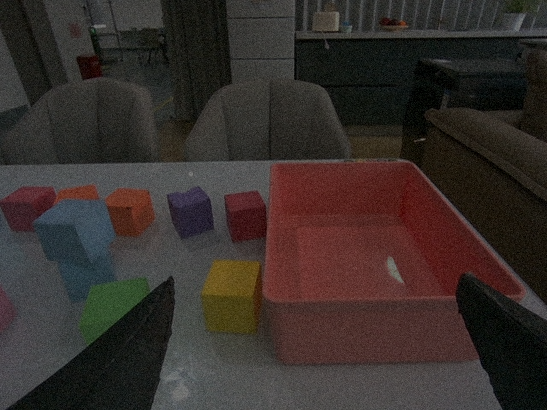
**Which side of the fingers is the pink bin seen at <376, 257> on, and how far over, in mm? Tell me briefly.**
147 mm right, roughly.

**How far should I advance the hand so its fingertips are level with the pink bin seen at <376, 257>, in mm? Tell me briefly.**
Roughly 337 mm ahead of the tips.

